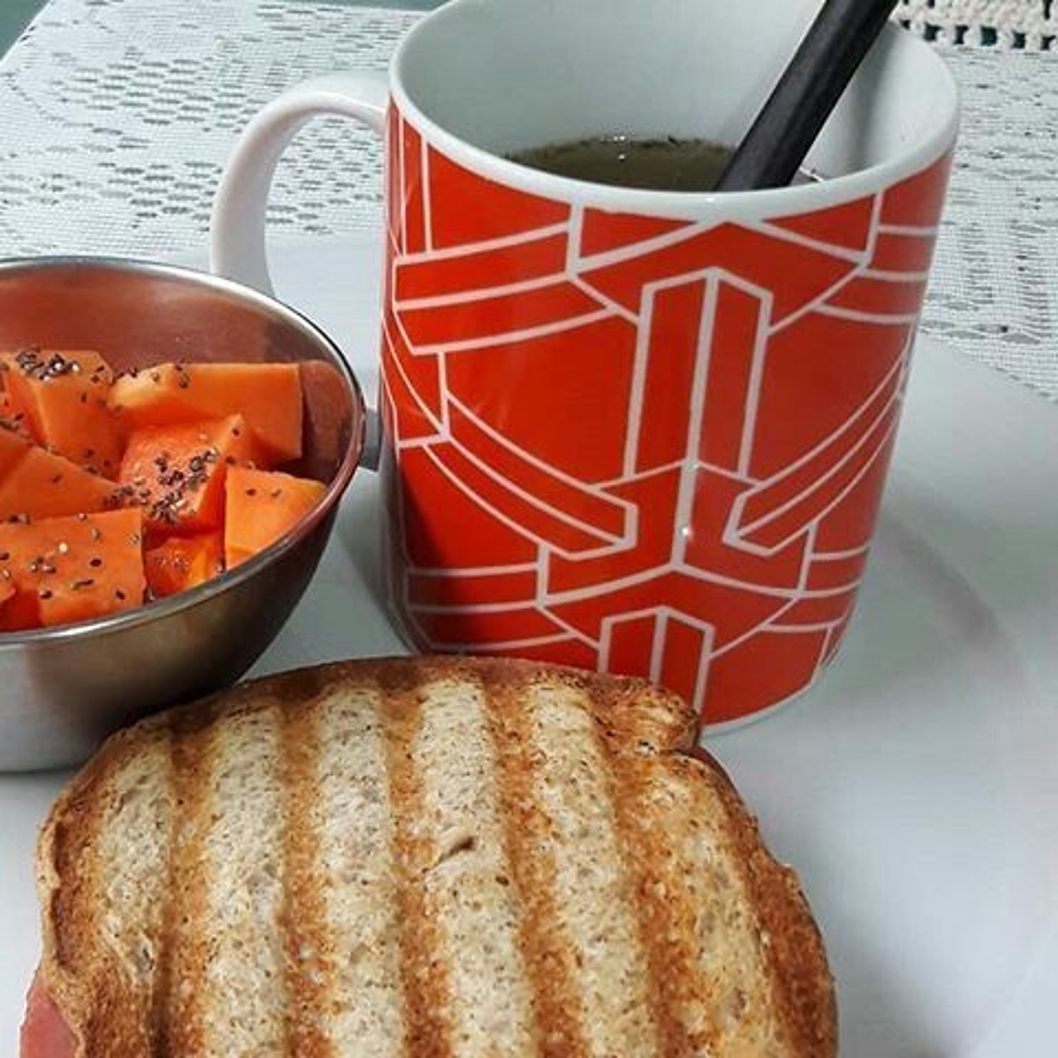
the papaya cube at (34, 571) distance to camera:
38.1 cm.
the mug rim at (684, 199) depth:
34.5 cm.
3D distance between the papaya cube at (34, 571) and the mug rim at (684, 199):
11.2 cm.
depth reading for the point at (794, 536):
37.9 cm.
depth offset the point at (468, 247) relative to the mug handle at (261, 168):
-6.6 cm.
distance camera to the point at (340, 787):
37.2 cm.
